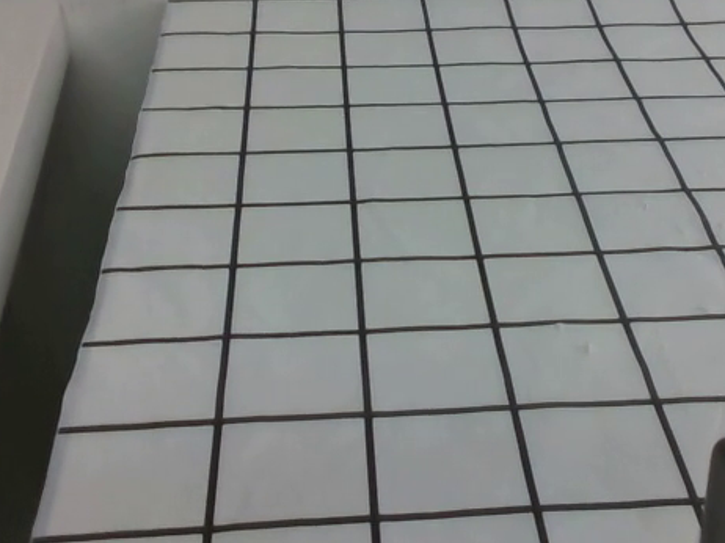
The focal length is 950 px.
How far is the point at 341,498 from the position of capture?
0.974 feet

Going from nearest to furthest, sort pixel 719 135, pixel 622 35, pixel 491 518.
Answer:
pixel 491 518
pixel 719 135
pixel 622 35

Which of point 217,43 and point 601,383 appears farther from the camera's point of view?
point 217,43

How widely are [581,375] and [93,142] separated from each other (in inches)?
16.04

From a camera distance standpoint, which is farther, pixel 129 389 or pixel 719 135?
pixel 719 135

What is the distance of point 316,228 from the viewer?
40.2 cm

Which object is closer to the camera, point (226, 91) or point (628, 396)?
point (628, 396)

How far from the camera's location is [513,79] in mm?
503

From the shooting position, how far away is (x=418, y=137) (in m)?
0.46

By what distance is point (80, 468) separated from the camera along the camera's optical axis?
30.4cm

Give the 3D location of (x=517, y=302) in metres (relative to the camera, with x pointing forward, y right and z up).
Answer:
(0.369, 0.060, -0.012)

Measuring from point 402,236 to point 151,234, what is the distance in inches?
4.06

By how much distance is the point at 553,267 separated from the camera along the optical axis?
385mm

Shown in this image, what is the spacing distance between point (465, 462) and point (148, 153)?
0.732 feet

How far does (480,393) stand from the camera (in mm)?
332

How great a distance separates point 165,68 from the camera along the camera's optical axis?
0.50m

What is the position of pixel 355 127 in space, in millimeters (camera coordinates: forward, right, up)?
(463, -3, 70)

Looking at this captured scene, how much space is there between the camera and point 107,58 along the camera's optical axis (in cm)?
59.4

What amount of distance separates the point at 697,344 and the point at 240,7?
1.107 ft

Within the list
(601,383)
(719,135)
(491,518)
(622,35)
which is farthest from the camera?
(622,35)

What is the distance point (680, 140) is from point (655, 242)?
0.09 meters

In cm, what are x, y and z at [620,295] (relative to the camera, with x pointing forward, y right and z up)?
(37.2, 10.2, -1.0)

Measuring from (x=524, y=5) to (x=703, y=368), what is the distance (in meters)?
0.30
